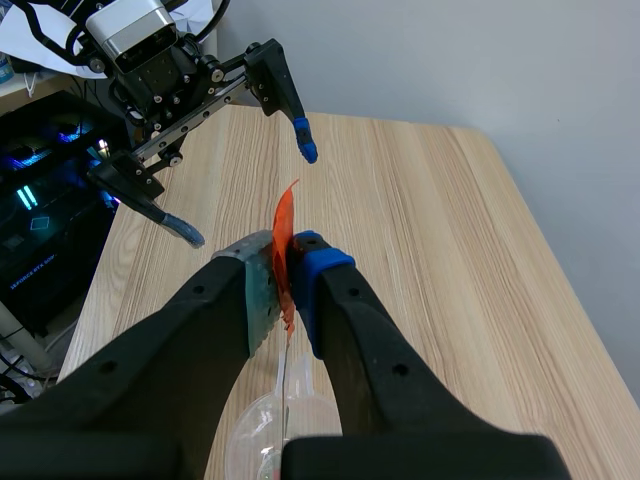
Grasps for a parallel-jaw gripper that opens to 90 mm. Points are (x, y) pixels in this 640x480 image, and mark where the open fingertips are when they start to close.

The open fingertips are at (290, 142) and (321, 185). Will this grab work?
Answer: Yes

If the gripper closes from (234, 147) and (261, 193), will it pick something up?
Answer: No

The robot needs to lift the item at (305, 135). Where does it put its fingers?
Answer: [[286, 170], [323, 154]]

